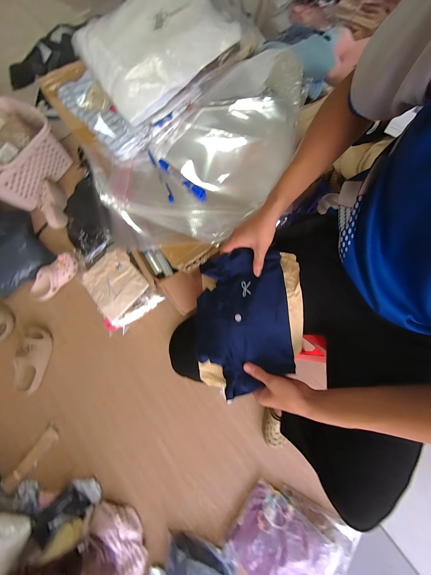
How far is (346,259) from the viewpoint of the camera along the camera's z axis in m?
0.377

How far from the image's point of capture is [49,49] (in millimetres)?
1145

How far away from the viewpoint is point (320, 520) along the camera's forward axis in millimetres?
888

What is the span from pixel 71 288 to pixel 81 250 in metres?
0.176

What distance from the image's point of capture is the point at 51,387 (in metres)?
0.990

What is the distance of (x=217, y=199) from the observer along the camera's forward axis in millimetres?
482

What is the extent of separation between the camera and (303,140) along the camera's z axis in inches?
14.01

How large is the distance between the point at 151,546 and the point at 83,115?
52.94 inches

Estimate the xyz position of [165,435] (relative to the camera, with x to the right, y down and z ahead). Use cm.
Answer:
(-19.3, 58.6, 101.0)

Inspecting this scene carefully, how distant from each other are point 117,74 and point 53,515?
133.0cm

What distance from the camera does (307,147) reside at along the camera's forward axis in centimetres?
35.3

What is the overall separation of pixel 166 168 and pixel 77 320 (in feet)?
2.714

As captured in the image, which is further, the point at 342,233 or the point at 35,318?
the point at 35,318

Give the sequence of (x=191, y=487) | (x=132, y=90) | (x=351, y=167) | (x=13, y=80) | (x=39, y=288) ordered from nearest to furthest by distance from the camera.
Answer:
1. (x=132, y=90)
2. (x=351, y=167)
3. (x=191, y=487)
4. (x=39, y=288)
5. (x=13, y=80)

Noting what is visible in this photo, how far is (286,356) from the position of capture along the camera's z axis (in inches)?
17.59

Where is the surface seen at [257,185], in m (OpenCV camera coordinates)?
(0.100, -0.235, 0.480)

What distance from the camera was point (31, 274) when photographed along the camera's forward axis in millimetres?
1026

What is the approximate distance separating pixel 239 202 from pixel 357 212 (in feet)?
0.765

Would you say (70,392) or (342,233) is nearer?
(342,233)

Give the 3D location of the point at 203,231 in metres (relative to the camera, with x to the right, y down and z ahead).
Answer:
(-0.020, -0.126, 0.476)

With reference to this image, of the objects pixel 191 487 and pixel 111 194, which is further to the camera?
pixel 191 487

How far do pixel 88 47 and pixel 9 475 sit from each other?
1362 mm

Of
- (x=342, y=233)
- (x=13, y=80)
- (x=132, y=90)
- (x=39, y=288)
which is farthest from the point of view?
(x=13, y=80)
